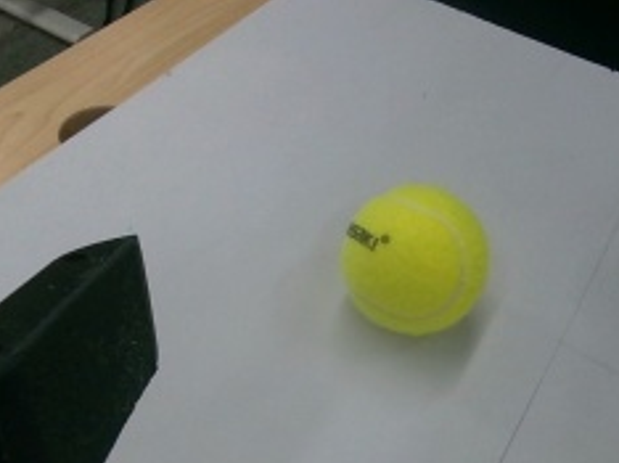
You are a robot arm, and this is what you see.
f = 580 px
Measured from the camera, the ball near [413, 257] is 0.23m away.
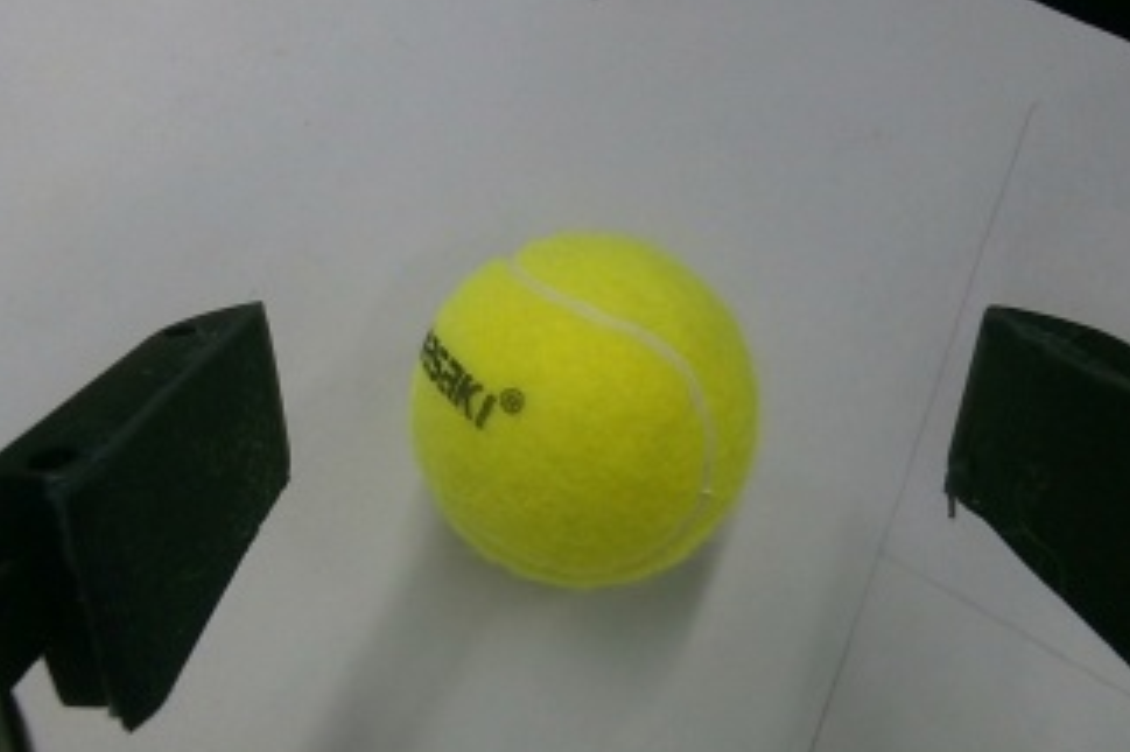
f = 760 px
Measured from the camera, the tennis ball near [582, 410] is 0.12m away.
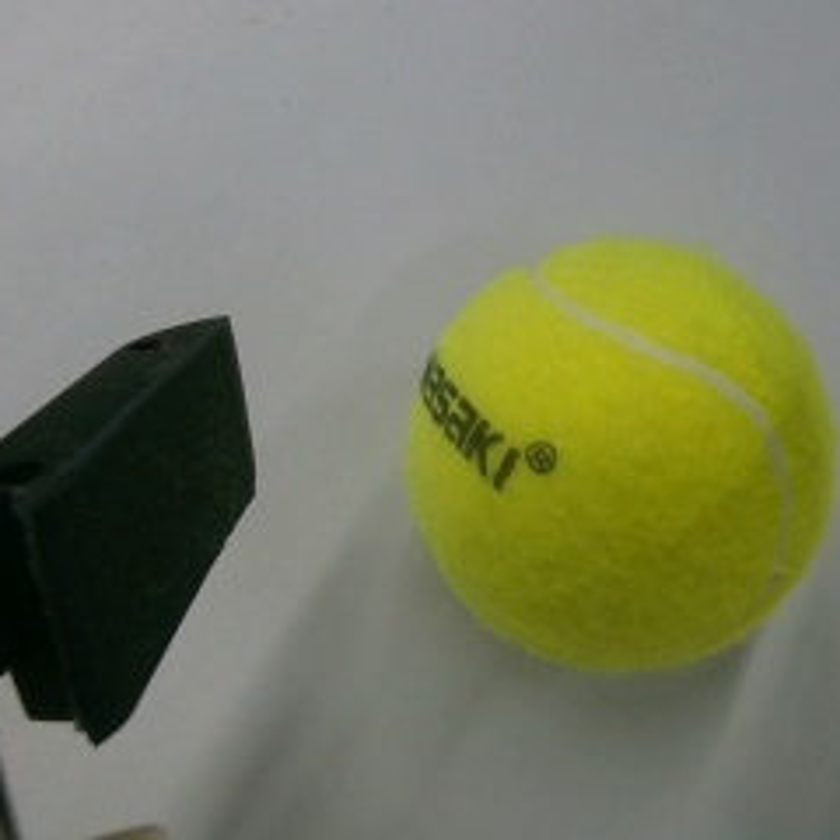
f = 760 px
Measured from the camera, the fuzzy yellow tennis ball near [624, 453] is 0.09m away.
